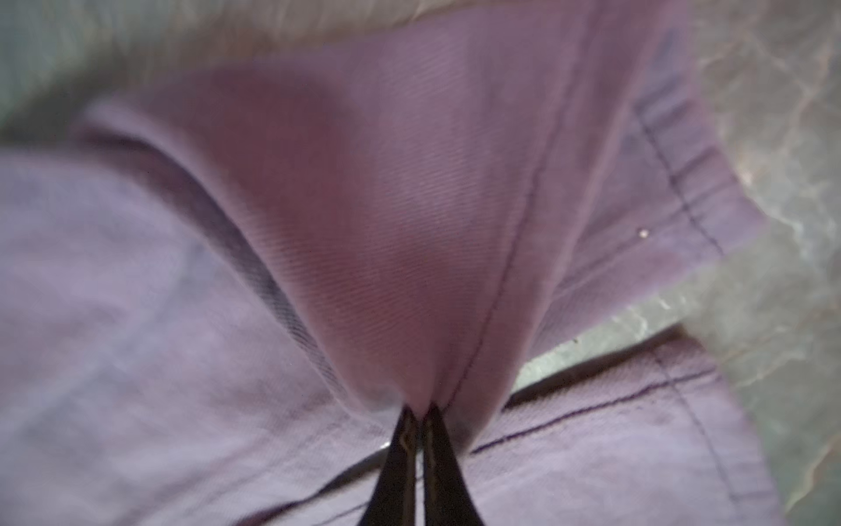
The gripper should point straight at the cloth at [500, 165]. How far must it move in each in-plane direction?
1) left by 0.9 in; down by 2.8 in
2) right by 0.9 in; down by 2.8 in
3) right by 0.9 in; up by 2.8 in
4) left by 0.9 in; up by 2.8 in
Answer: 3
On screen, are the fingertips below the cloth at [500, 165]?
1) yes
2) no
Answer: 1
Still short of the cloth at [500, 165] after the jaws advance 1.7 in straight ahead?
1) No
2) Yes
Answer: 1
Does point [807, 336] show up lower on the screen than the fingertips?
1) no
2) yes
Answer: 1
